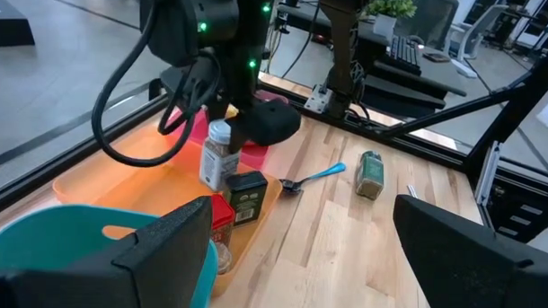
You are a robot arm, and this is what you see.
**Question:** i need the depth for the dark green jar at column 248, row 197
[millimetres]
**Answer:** 416mm

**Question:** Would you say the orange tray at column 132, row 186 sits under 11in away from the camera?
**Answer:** no

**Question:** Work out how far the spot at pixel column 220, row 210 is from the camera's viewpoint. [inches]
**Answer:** 14.1in

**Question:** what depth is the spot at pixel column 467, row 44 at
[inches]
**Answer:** 147.2in

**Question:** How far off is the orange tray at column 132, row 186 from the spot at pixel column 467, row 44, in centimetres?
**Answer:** 452.8cm

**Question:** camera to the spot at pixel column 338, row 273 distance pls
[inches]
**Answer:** 16.6in

